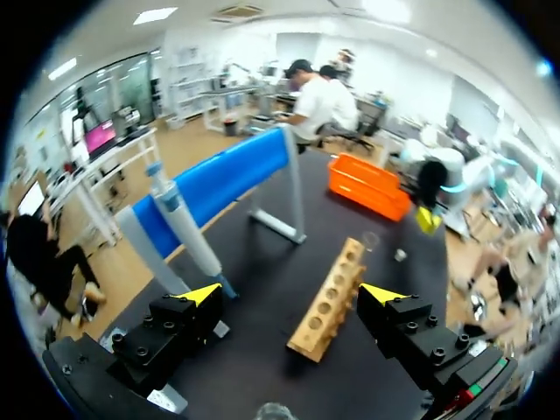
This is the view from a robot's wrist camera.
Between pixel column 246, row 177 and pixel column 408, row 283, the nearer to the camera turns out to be pixel column 246, row 177.
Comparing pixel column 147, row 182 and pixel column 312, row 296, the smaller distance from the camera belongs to pixel column 312, row 296.
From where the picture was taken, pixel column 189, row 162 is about 2100 millimetres away.
